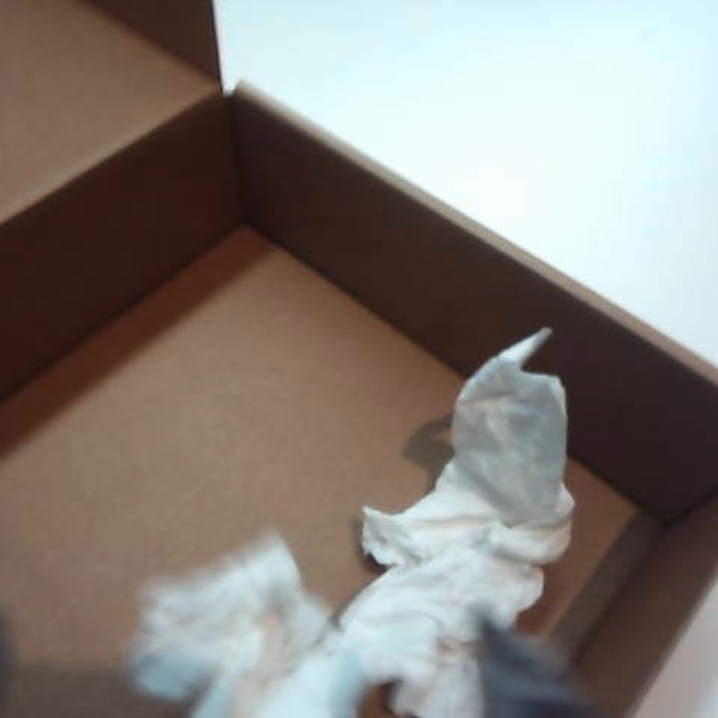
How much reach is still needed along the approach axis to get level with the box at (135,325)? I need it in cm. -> I'd say 15.1 centimeters.
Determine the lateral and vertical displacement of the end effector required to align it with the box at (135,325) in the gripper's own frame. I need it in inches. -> Go 2.0 inches left and 1.0 inches down.
